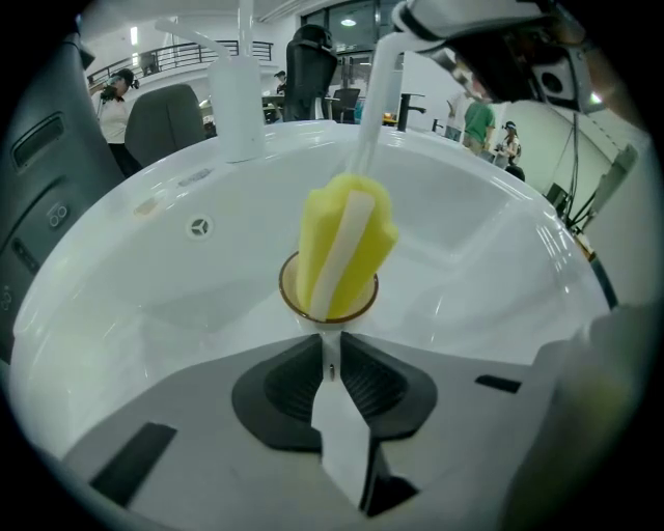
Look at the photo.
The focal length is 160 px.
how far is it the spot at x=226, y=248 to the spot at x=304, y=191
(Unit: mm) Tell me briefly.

About 131 mm apart.

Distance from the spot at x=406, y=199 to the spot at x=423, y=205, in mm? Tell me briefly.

~33 mm

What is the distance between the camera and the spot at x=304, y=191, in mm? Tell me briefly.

About 214 mm from the camera.

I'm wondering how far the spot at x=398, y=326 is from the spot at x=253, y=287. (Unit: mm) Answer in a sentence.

They're about 200 mm apart.

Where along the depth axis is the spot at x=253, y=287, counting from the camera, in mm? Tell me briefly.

About 200 mm.

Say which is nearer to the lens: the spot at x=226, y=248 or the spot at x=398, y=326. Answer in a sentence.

The spot at x=226, y=248 is closer to the camera.

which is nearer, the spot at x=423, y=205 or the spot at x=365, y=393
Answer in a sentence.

The nearer one is the spot at x=365, y=393.

